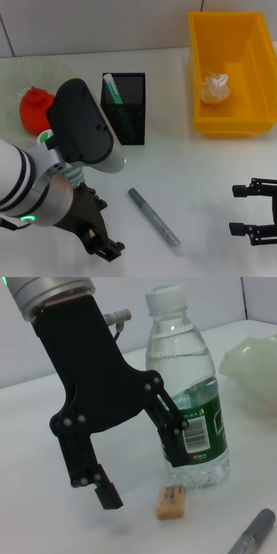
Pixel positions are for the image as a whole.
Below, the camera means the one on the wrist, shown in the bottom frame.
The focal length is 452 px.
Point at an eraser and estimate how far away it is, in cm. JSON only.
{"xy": [170, 502], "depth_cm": 37.4}
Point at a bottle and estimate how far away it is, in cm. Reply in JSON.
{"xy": [186, 418], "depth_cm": 37.9}
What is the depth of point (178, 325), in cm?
37.0
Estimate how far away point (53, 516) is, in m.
0.409
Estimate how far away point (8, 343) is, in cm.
84.5
